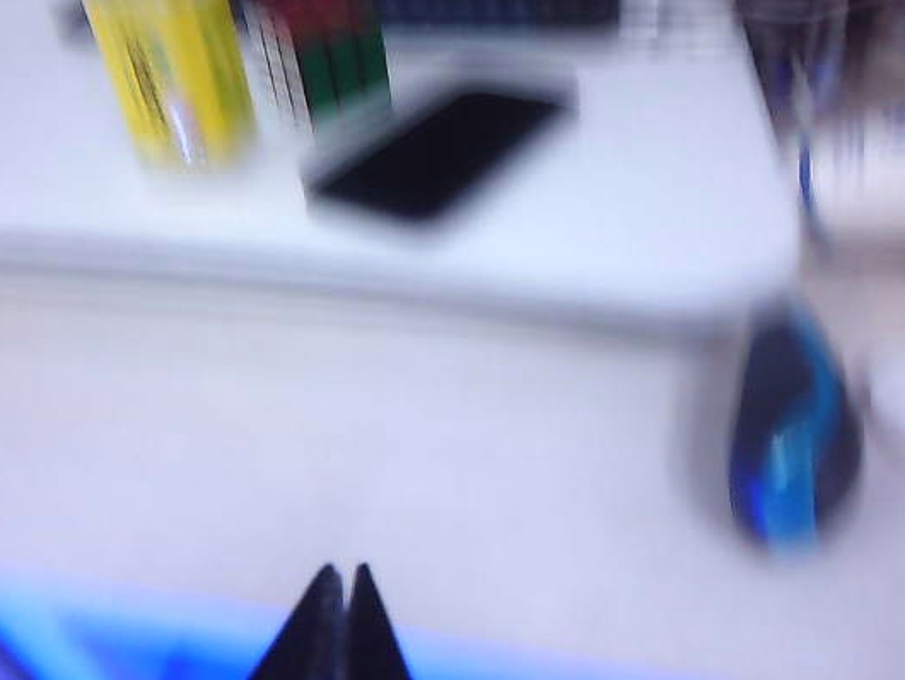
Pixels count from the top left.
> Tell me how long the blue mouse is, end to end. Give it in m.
0.081 meters.
